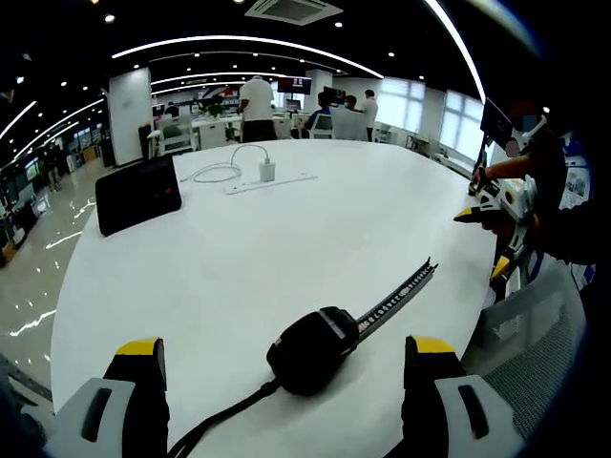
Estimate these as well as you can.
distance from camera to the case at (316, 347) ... 13.6 centimeters
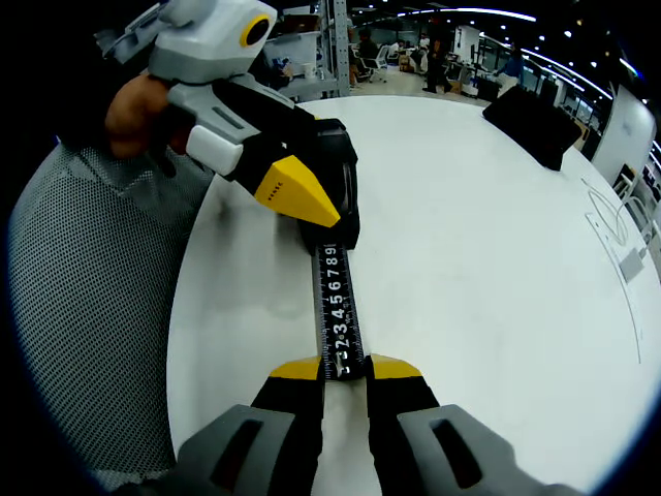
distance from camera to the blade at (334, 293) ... 13.7 centimeters
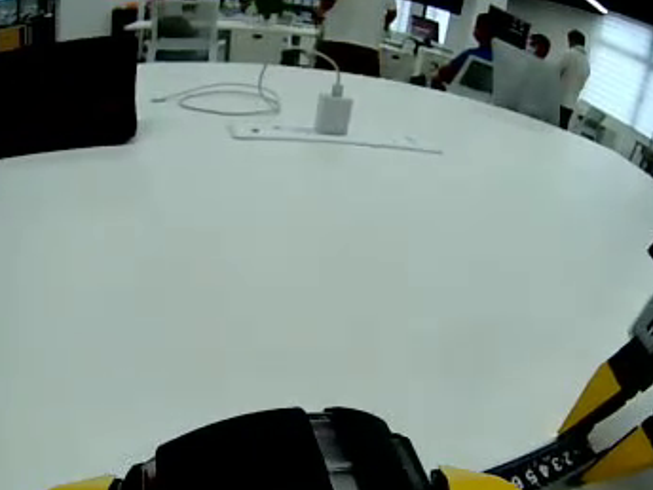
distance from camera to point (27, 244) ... 23.5 centimeters
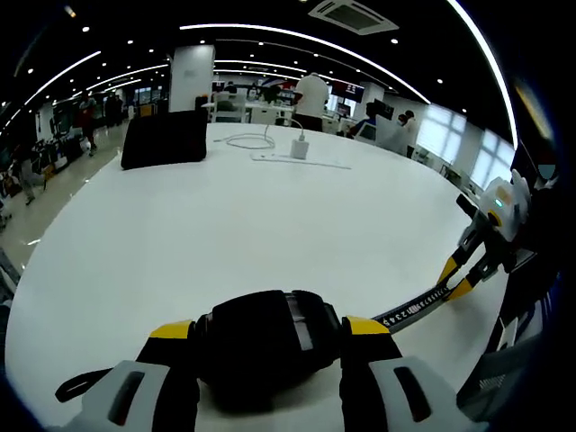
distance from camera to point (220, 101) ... 231.3 centimeters
